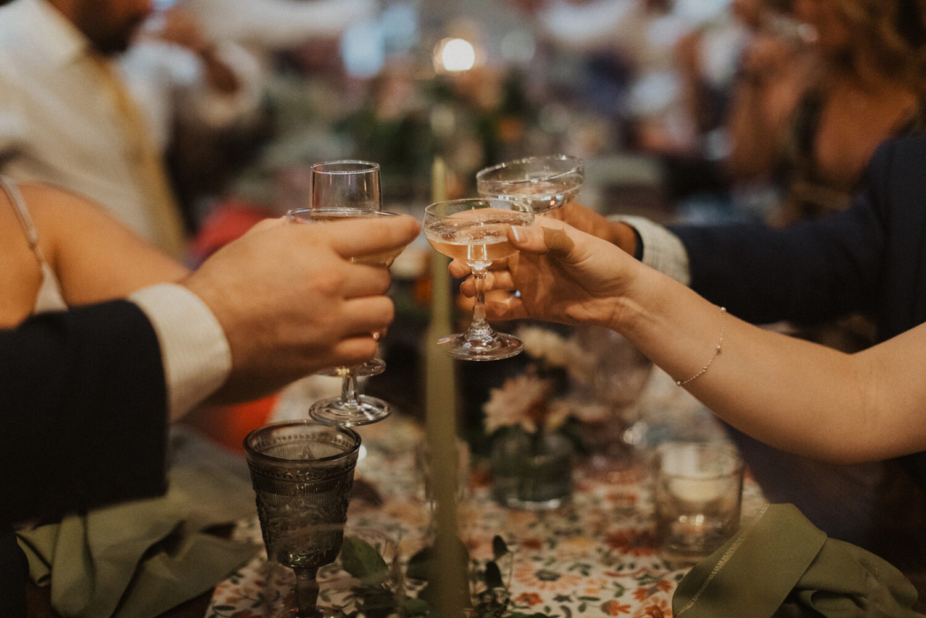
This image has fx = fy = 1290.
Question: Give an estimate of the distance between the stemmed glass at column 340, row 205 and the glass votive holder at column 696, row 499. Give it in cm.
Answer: roughly 36.8 cm

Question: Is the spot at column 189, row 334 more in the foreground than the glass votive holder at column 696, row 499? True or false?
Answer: true

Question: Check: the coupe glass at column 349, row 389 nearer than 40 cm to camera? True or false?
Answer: false

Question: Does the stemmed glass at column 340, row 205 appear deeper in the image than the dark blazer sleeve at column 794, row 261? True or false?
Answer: false

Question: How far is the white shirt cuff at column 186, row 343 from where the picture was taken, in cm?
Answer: roughly 82.2 cm

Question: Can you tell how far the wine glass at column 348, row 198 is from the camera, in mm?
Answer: roughly 937 mm

